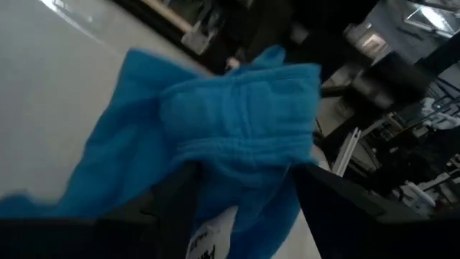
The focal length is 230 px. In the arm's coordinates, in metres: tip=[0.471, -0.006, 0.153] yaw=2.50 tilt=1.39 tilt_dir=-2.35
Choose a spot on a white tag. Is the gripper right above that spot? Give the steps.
White tag: at (210, 241)
Going straight down, the gripper lands at: (253, 172)
Gap right in the image ≈ -0.004 m
Gap up in the image ≈ -0.020 m
Image right, in the arm's axes = (cos(yaw), sin(yaw)) = (cos(2.50), sin(2.50)) = (-0.801, 0.598)
Image up, in the arm's axes = (-sin(yaw), cos(yaw)) = (-0.598, -0.801)
Move = gap right * image right + gap up * image up = -0.004 * (-0.801, 0.598) + (-0.020) * (-0.598, -0.801) = (0.015, 0.014) m
Target = tip + move = (0.471, -0.006) + (0.015, 0.014) = (0.486, 0.008) m
Distance to move = sqrt(0.015^2 + 0.014^2) = 0.021 m
Lined up (within 0.02 m)? 0.021 >= 0.02, so no
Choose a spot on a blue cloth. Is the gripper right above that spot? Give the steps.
Blue cloth: at (231, 121)
Going straight down, the gripper lands at: (253, 172)
Gap right in the image ≈ -0.022 m
Gap up in the image ≈ 0.010 m
Image right, in the arm's axes = (cos(yaw), sin(yaw)) = (cos(2.50), sin(2.50)) = (-0.801, 0.598)
Image up, in the arm's axes = (-sin(yaw), cos(yaw)) = (-0.598, -0.801)
Move = gap right * image right + gap up * image up = -0.022 * (-0.801, 0.598) + 0.010 * (-0.598, -0.801) = (0.012, -0.021) m
Target = tip + move = (0.471, -0.006) + (0.012, -0.021) = (0.483, -0.027) m
Distance to move = sqrt(0.012^2 + (-0.021)^2) = 0.024 m
Lined up (within 0.02 m)? 0.024 >= 0.02, so no
